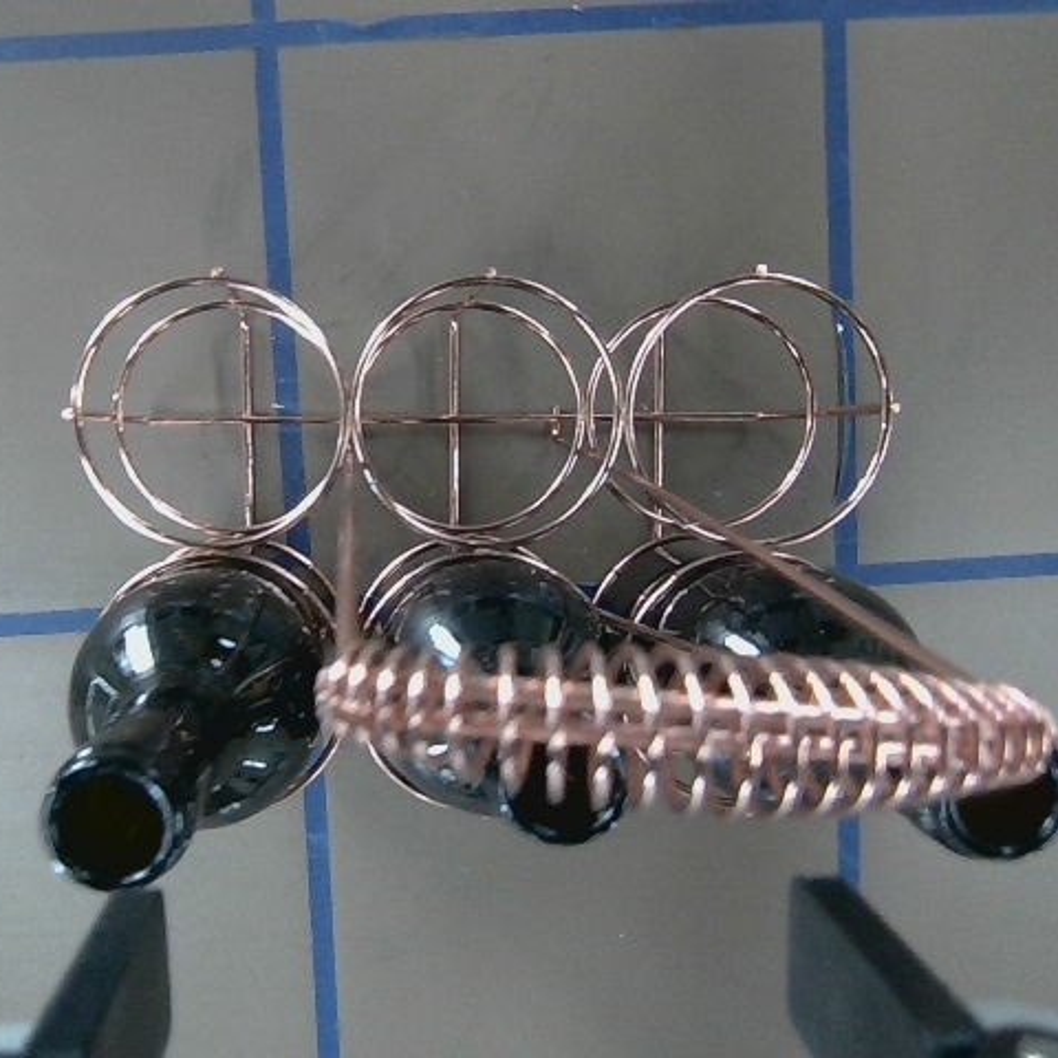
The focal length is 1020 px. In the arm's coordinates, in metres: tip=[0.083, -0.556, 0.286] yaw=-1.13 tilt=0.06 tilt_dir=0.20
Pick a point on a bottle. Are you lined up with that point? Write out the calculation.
Bottle: pixel (192, 706)
Going straight down, the gripper lands at: (416, 640)
Offset right in the picture ~ -0.057 m
Offset up in the picture ~ 0.017 m (measured in the arm's xy plane; from this camera angle, the point appears below the landing spot)
Picture right, in the arm's axes = (cos(yaw), sin(yaw)) = (cos(-1.13), sin(-1.13)) = (0.427, -0.904)
Picture up, in the arm's axes = (-sin(yaw), cos(yaw)) = (0.904, 0.427)
Move = offset right * picture right + offset up * picture up = -0.057 * (0.427, -0.904) + 0.017 * (0.904, 0.427) = (-0.009, 0.059) m
Target = tip + move = (0.083, -0.556) + (-0.009, 0.059) = (0.074, -0.497) m
Distance to move = sqrt((-0.009)**2 + 0.059**2) = 0.060 m
Lined up (within 0.02 m)? 0.060 >= 0.02, so no
